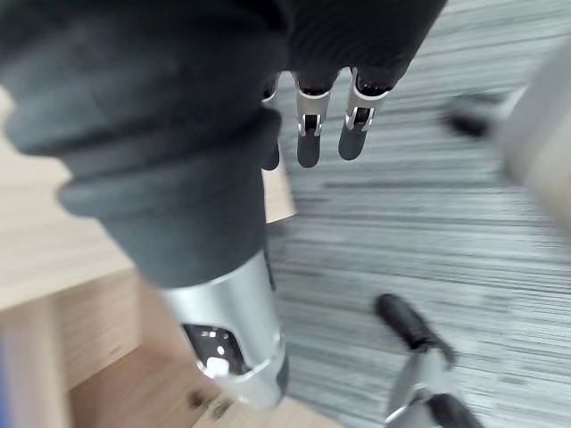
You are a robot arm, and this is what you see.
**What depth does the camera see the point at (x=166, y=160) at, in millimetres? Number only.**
46

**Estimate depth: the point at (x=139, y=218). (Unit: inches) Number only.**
2.0

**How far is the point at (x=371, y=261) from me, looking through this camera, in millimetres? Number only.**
626

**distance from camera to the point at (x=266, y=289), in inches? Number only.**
2.8

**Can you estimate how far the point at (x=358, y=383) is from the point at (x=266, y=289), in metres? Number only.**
0.743

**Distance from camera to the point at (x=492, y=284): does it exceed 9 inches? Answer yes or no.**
Yes

